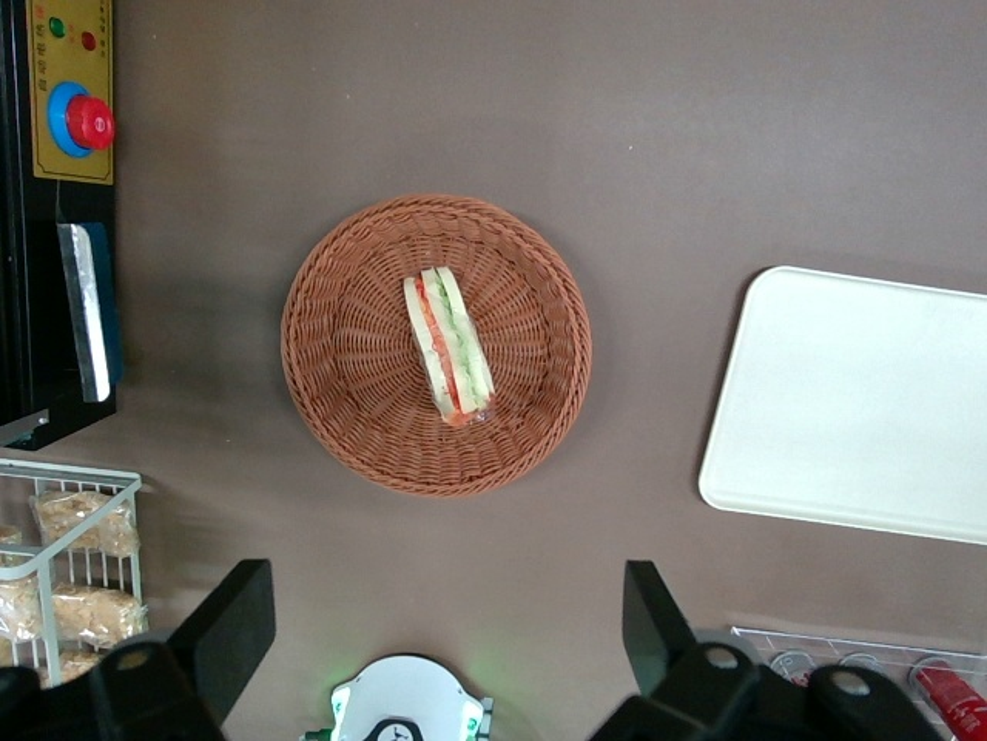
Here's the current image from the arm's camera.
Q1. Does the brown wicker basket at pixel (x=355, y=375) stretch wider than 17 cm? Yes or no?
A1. Yes

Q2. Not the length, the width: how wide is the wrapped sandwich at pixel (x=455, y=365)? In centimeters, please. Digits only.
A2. 5.0

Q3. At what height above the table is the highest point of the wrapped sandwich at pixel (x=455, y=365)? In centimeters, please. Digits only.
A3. 13.1

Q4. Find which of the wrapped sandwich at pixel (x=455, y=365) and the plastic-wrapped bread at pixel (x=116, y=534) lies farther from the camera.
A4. plastic-wrapped bread

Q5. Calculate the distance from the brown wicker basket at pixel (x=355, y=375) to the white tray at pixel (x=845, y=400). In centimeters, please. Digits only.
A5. 51.0

